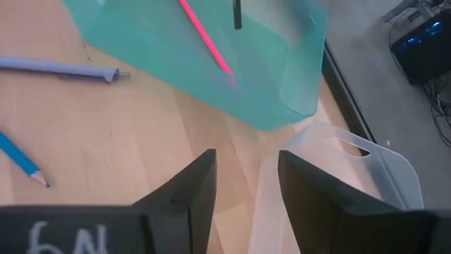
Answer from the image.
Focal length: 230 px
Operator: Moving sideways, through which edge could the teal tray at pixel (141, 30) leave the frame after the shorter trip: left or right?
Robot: left
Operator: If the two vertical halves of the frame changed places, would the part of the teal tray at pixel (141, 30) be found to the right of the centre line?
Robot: yes
